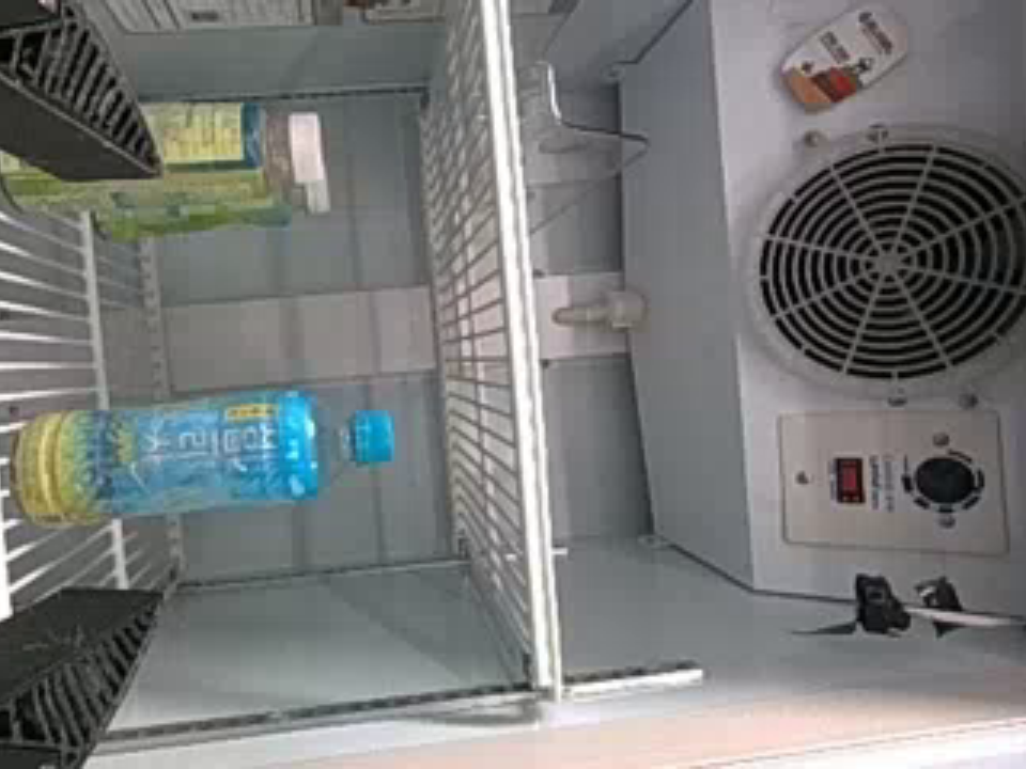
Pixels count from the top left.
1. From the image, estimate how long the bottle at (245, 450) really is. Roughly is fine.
Judging from the image, the bottle at (245, 450) is about 207 millimeters long.
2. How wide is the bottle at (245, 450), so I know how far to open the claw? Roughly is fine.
To grasp the bottle at (245, 450), the gripper must open about 59 millimeters.
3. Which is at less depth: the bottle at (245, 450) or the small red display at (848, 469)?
Of the bottle at (245, 450) and the small red display at (848, 469), the camera is closer to the bottle.
